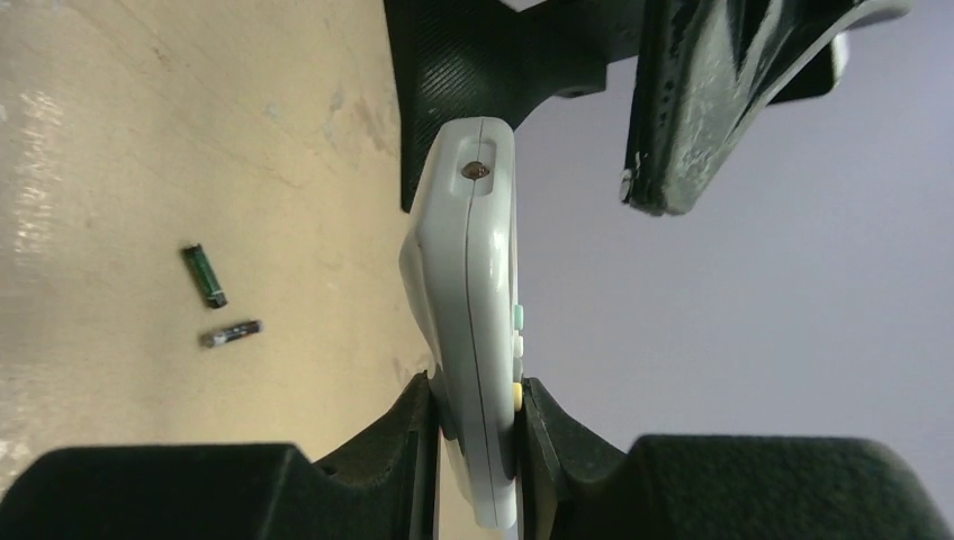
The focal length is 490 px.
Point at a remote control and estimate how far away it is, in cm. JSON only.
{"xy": [467, 281], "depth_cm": 7.9}
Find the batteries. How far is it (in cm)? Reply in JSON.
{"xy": [205, 276], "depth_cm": 30.5}
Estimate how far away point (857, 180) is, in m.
0.699
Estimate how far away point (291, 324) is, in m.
0.383
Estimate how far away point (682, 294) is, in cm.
76.2
